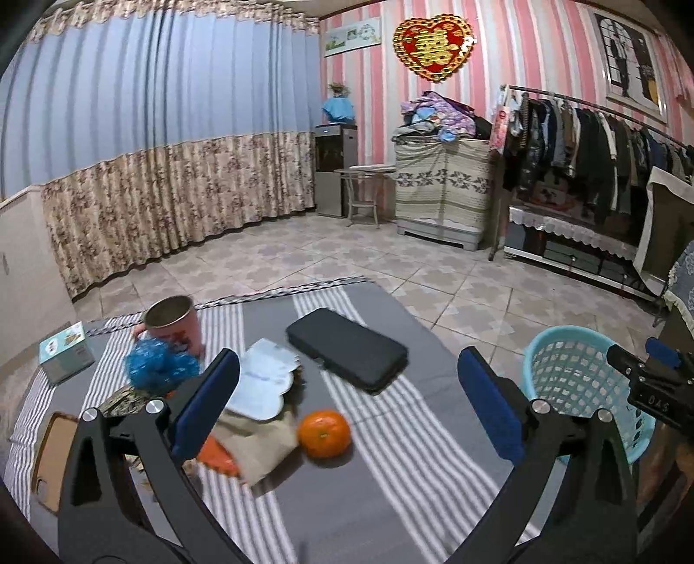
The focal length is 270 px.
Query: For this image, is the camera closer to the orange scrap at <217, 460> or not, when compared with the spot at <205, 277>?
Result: Yep.
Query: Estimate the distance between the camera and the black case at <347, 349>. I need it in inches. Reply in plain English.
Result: Approximately 12.5 inches.
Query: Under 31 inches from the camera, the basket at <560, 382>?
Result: Yep.
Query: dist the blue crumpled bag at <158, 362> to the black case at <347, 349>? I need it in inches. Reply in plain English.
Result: roughly 9.0 inches
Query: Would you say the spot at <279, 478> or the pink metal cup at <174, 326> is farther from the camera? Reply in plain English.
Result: The pink metal cup at <174, 326> is more distant.
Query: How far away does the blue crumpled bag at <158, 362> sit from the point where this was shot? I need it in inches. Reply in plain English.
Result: Maybe 9.4 inches.
